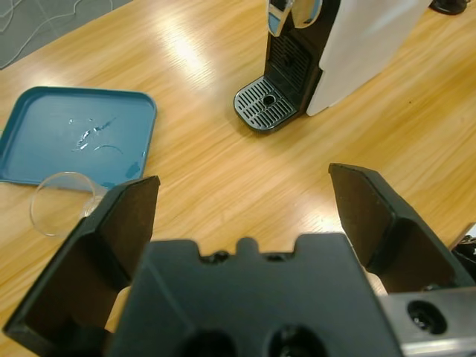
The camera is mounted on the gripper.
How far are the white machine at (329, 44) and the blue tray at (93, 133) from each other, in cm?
35.3
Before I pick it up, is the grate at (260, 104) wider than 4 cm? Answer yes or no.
Yes.
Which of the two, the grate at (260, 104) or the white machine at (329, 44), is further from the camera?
grate
